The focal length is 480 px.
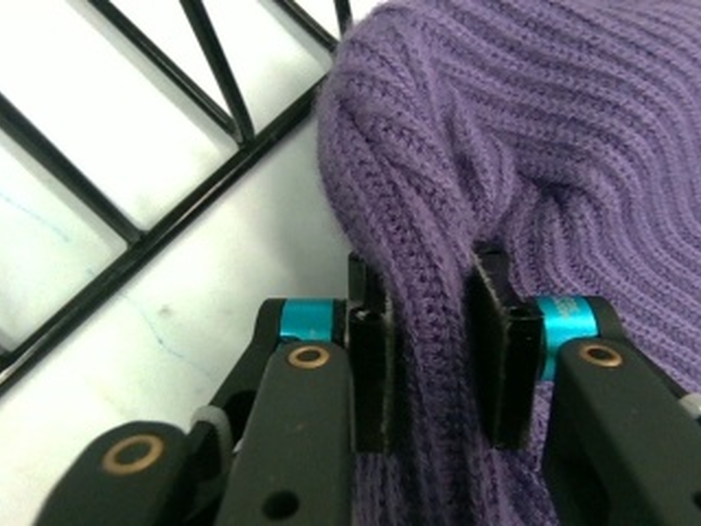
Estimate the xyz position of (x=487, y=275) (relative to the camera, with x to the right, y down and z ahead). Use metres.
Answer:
(0.024, 0.002, 0.082)

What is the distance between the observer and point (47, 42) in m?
0.101

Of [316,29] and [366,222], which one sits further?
[316,29]

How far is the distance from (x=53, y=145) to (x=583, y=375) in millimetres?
105

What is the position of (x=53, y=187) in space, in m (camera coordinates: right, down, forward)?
(-0.059, -0.015, 0.097)

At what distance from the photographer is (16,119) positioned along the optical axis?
3.80 inches

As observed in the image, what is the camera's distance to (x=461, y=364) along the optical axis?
0.272 feet

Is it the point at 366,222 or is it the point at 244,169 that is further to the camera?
the point at 244,169

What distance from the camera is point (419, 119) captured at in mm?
83

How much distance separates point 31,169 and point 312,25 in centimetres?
6.9

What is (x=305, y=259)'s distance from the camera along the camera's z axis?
10.7 centimetres

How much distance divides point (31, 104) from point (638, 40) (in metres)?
0.124

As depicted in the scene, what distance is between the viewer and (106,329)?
96mm

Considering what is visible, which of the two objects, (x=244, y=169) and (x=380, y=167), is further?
(x=244, y=169)

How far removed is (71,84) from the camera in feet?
0.331

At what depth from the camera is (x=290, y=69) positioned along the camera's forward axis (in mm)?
113

